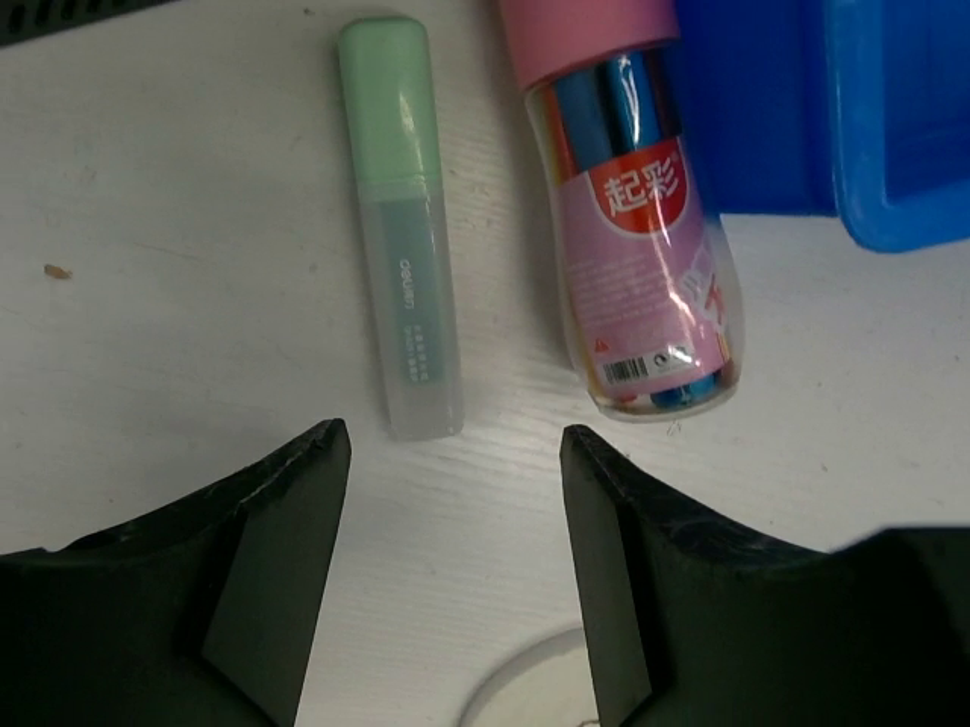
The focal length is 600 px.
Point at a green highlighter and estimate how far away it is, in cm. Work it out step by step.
Location: (385, 59)
Edge pixels: (364, 232), (444, 223)
Apparent span = sqrt((444 - 364)^2 + (232 - 223)^2) = 81 px
Physical span ≈ 2.2 cm
Depth = focal length * physical span / apparent span = 600 * 2.2 / 81 = 16.3 cm
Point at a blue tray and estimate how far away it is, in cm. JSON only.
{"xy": [826, 106], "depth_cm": 10.5}
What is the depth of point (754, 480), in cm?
22.1
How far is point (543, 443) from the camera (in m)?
0.204
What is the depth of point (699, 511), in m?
0.089
